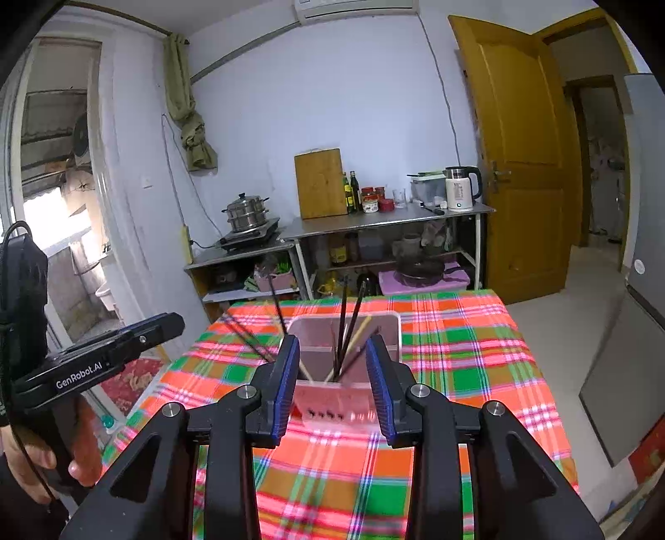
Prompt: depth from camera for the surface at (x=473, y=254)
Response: Estimated at 1.386 meters.

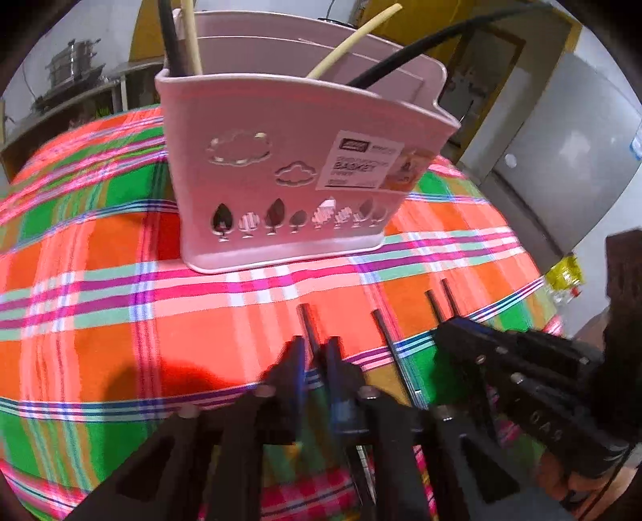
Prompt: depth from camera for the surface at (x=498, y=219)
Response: Estimated at 0.267 meters.

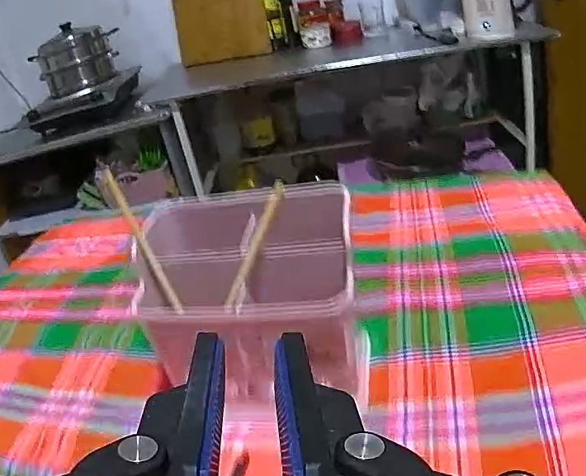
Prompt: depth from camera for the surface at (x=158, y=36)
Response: Estimated at 1.656 meters.

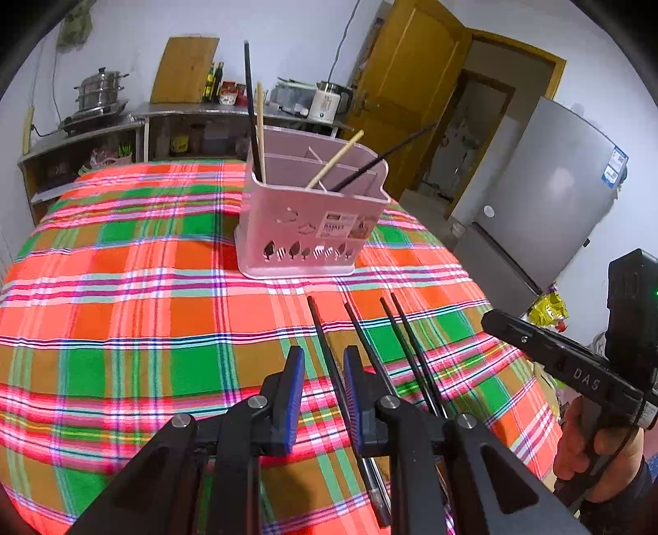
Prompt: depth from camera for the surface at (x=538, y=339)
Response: Estimated at 0.124 meters.

